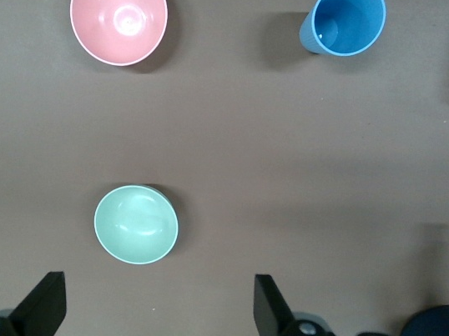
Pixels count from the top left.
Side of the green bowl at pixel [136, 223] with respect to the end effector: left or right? The green bowl at pixel [136, 223]? left.
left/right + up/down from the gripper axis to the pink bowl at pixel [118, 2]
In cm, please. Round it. Shift 8 centimeters left and 26 centimeters up.
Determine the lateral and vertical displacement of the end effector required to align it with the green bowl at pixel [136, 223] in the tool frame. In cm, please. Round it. Go 7 centimeters left and 9 centimeters down.
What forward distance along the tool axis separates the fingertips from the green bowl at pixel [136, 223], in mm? About 390 millimeters along the axis.
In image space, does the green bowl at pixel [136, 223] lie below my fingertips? No.
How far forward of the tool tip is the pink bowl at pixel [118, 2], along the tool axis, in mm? Roughly 343 millimeters.
